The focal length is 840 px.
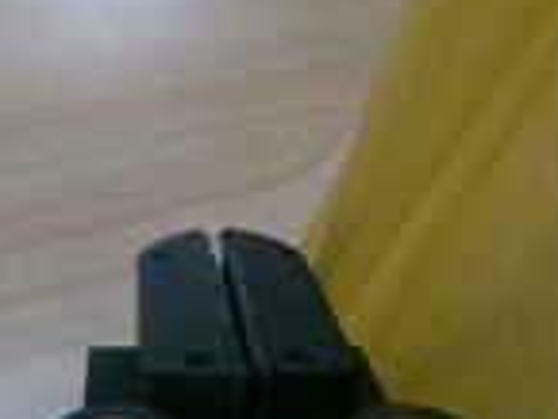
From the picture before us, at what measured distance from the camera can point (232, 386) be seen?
0.256 ft

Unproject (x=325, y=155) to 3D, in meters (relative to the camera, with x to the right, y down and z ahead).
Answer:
(0.007, -0.009, 0.140)

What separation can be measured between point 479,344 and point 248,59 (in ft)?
0.214

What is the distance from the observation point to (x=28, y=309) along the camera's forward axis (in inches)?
4.62

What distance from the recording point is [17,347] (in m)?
0.114

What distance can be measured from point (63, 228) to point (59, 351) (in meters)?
0.021

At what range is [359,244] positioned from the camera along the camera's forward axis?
0.404ft

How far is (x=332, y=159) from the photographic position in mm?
141

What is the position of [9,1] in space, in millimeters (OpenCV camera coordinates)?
(-50, -39, 152)

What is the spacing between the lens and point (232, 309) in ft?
0.301

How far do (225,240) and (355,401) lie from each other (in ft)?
0.115

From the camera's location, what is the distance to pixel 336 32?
15.8cm

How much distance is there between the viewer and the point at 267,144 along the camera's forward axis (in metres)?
0.141

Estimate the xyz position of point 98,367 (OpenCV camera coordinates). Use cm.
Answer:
(-1.9, 1.7, 8.6)

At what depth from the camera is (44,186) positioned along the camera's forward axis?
13.0 cm
